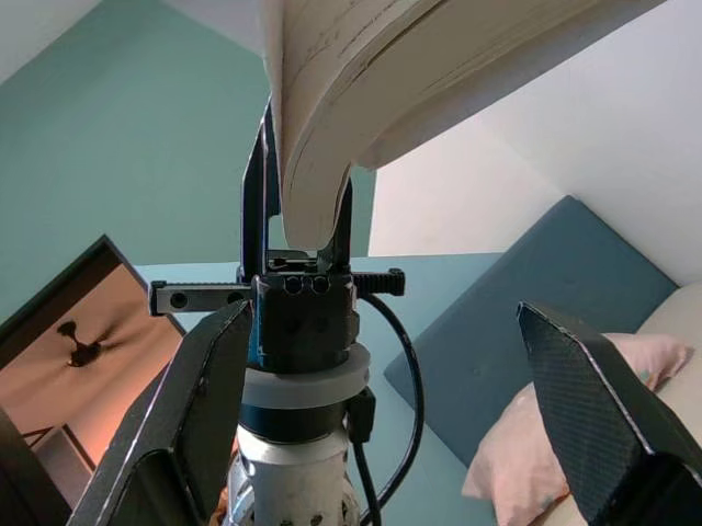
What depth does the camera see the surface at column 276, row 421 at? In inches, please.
6.8 in.
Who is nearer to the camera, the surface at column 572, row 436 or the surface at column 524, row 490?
The surface at column 572, row 436.
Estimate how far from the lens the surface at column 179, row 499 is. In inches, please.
2.8 in.
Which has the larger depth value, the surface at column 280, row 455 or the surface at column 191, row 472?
The surface at column 280, row 455.
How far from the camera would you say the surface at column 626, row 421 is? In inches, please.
2.7 in.
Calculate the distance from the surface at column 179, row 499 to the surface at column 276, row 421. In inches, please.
4.1 in.
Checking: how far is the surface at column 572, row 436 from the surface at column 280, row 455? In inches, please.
4.7 in.
